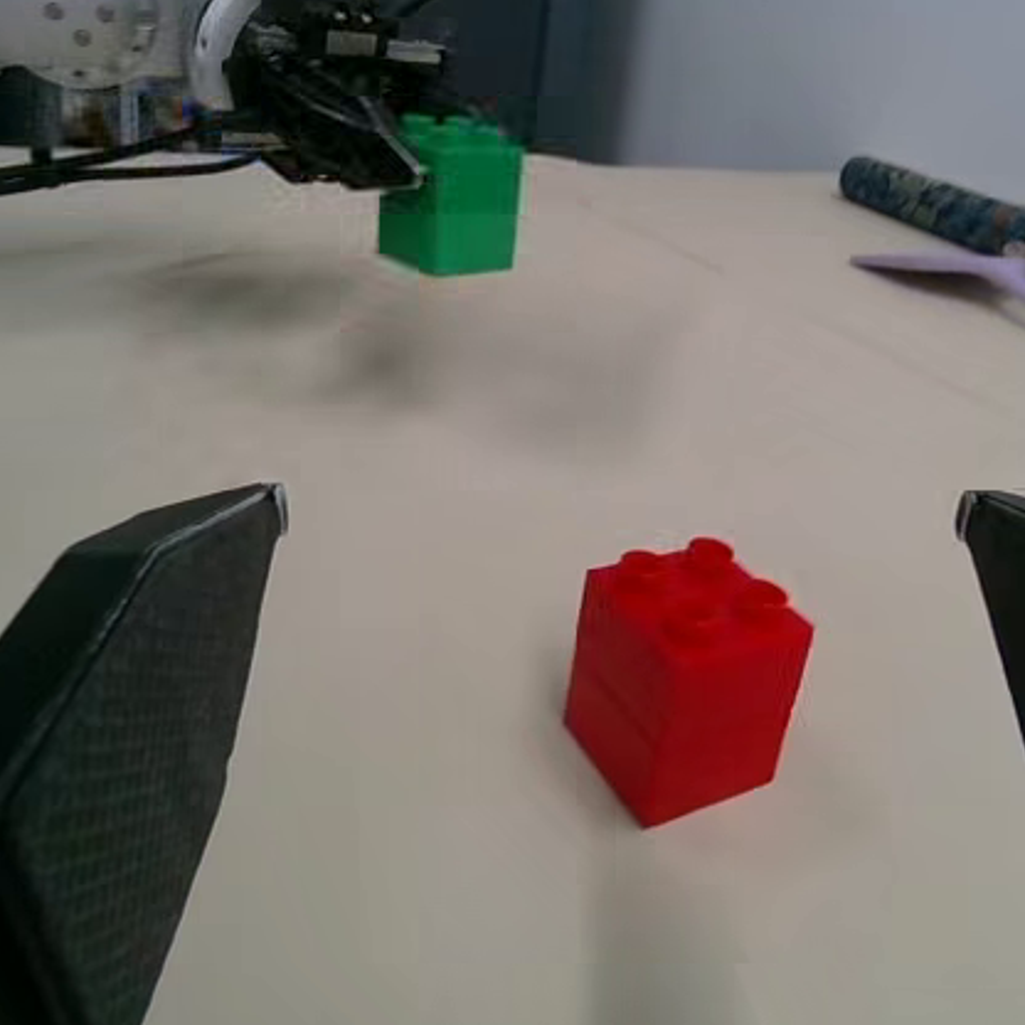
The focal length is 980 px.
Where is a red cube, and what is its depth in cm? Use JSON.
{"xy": [688, 676], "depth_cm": 16.3}
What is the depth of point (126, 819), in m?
0.07
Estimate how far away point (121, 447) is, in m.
0.28
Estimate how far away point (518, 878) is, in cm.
16.4
